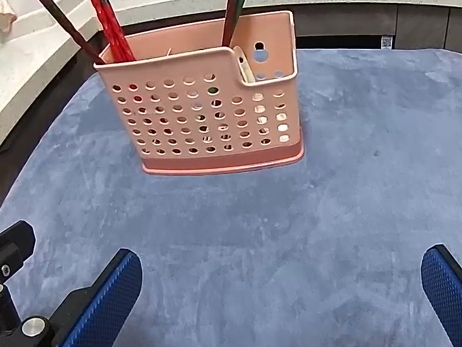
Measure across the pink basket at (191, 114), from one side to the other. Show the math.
Physical size ≈ 15.7 cm
Edges: (191, 23), (211, 173)
Apparent size = √((211 - 191)² + (173 - 23)²) = 151 px
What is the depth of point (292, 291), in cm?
27.2
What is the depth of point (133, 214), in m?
0.340
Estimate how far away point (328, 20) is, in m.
0.682
